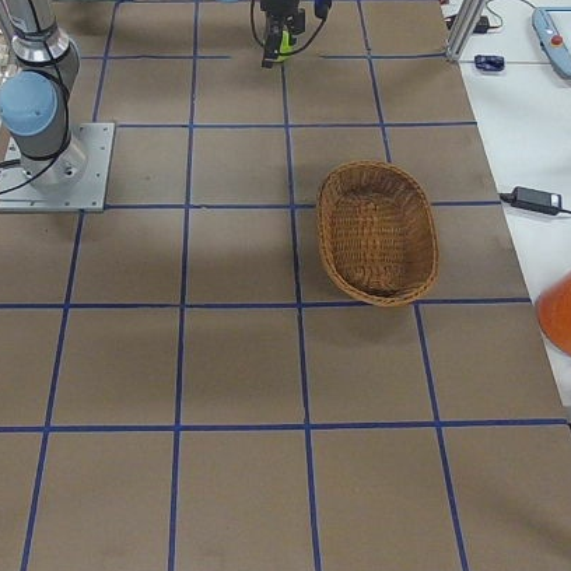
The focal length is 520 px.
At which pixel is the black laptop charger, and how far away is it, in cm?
(546, 202), 124.5 cm
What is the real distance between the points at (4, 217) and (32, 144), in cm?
20.4
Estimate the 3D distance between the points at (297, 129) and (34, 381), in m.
0.82
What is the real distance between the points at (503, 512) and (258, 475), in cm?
41.6
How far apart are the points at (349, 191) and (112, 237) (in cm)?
54.5
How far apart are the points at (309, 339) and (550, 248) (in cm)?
64.3
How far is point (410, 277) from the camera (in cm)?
106.5
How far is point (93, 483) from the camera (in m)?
0.91
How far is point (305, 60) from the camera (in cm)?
141.5
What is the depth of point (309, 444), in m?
0.93
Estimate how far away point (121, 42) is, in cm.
145.5
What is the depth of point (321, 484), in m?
0.90
